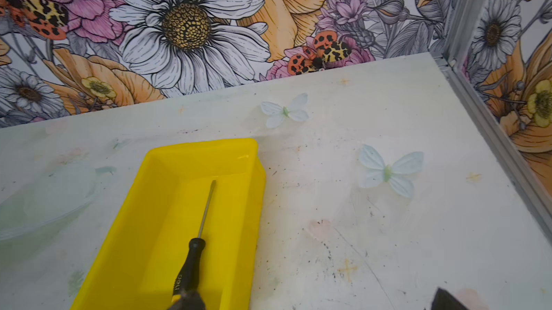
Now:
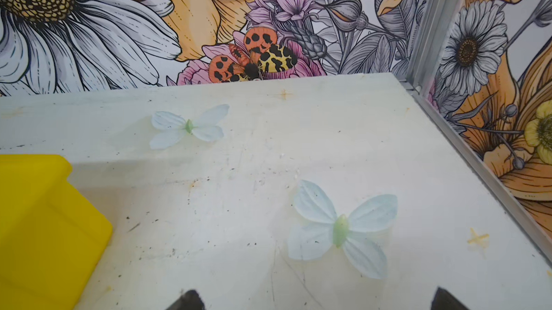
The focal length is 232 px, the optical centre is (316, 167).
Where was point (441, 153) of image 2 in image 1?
[459, 122]
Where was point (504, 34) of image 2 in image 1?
[519, 24]
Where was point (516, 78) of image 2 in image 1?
[525, 61]
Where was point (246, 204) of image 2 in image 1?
[331, 159]
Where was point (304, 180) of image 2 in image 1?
[364, 144]
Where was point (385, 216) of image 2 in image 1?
[415, 164]
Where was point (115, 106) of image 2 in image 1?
[235, 99]
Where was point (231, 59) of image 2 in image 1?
[303, 56]
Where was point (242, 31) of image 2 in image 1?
[312, 35]
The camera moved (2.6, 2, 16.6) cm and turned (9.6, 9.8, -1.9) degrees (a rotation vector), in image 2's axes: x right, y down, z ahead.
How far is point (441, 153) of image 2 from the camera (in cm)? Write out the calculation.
Same point in image 1: (459, 122)
Lens distortion: small
Without the rotation = (459, 122) rotated by (-9.6, -9.8, 1.9) degrees = (408, 167)
Disparity in x = 408 - 441 = -33 px
Pixels from centre = 408 - 316 = 92 px
Depth = (focal length * move right - pixels from centre * move ahead) / disparity = (232 * 2.6 - 92 * 16.6) / (-33) = (603.2 - 1527.2) / (-33) = -924 / (-33) = 28.0 cm
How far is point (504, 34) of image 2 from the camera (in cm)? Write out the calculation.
Same point in image 1: (519, 24)
Lens distortion: small, but non-square pixels can throw off triangulation
Estimated depth ≈ 29.4 cm
